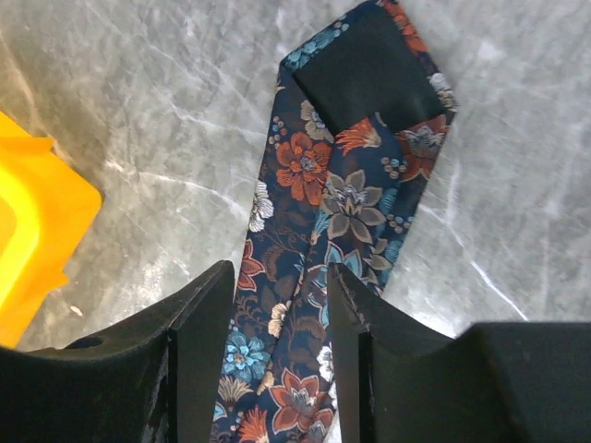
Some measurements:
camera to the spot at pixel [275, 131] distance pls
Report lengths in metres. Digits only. 0.187
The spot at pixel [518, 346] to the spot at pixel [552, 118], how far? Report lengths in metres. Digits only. 0.177
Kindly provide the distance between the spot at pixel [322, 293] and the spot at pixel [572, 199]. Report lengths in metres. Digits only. 0.120
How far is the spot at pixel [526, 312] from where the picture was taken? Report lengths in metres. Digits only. 0.190
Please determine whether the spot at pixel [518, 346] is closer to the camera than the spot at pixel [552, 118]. yep
